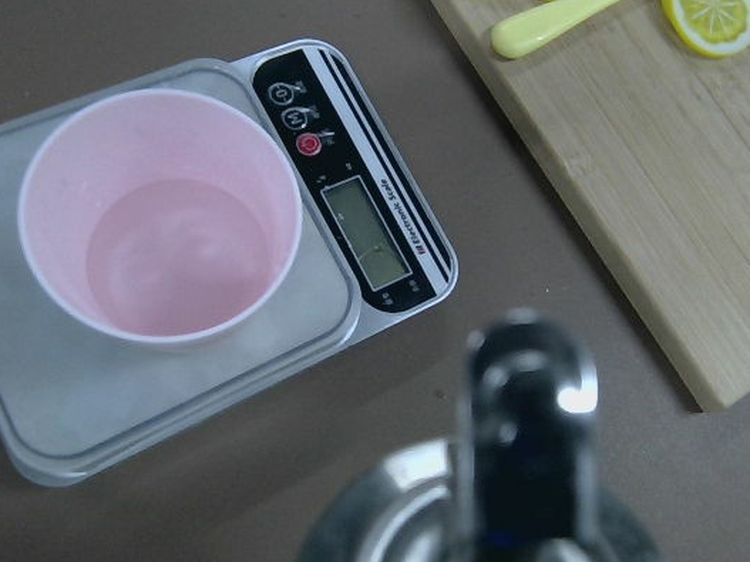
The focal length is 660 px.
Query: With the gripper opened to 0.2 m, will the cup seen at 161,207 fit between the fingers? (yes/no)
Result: Yes
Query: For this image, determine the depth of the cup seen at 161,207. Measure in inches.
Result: 9.7
